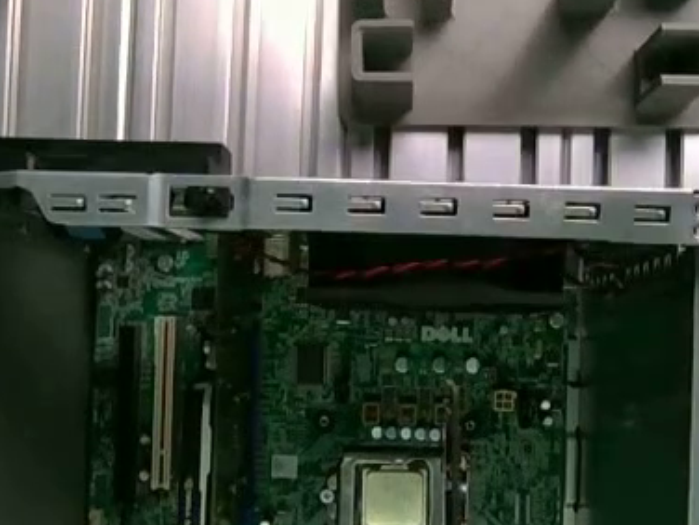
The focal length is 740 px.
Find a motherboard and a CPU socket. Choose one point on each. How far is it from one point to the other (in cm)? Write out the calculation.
Motherboard: at (272, 475), depth ≈ 37.8 cm
CPU socket: at (393, 494), depth ≈ 37.4 cm
Difference in the image plane ≈ 6.3 cm
Depth difference = 37.8 - 37.4 = 0.4 cm
Total distance = √(difference in the image plane² + depth difference²) = √(6.3² + 0.4²) = 6.3 cm
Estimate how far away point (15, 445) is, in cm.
28.0
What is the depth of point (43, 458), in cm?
31.7
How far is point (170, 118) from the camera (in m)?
0.395
